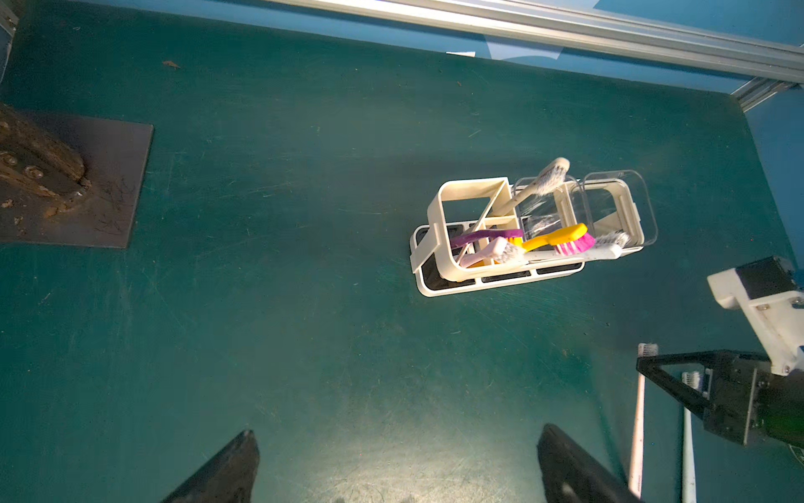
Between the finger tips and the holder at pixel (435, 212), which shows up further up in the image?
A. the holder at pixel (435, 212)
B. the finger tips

A

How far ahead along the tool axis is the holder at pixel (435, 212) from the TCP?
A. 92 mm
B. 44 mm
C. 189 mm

C

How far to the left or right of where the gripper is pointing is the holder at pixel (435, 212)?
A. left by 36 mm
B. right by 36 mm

B

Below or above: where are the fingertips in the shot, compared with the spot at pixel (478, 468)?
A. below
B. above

B

